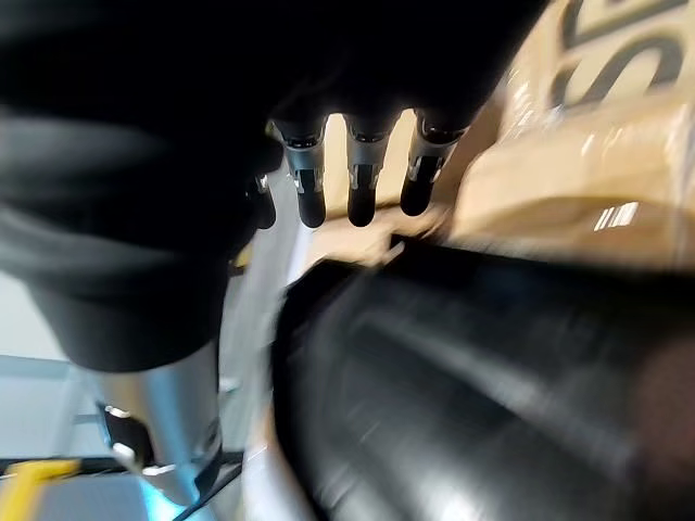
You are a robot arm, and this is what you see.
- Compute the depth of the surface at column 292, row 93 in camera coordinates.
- Depth: 6.0 centimetres.
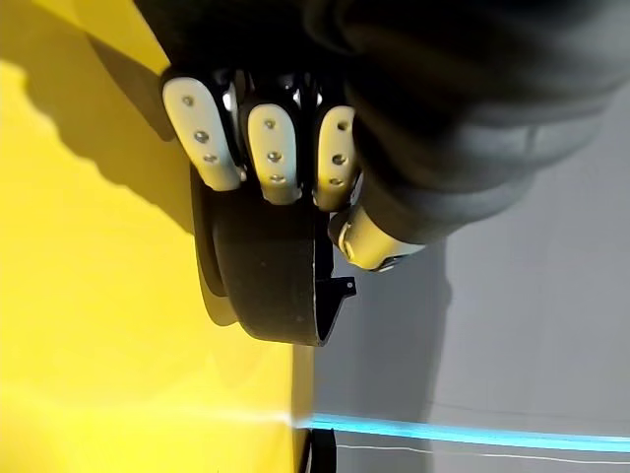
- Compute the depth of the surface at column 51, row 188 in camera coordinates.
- Depth: 8.0 centimetres.
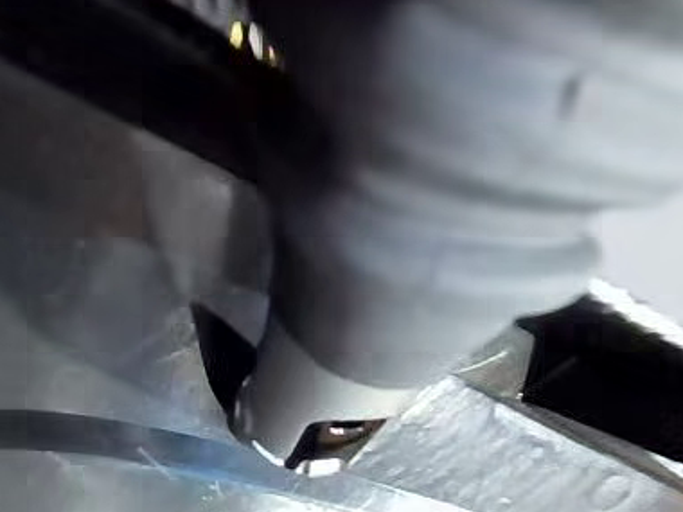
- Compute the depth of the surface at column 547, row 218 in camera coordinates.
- Depth: 8.8 centimetres.
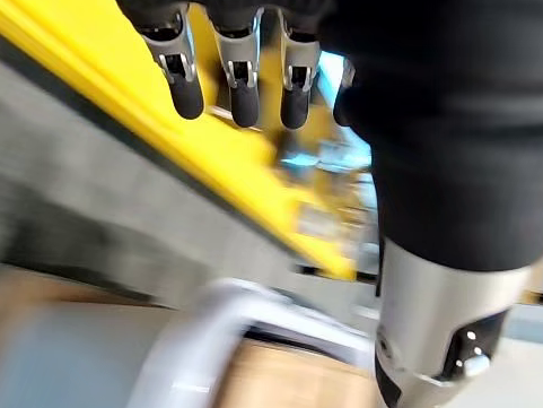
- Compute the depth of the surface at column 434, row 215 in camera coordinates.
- Depth: 7.4 centimetres.
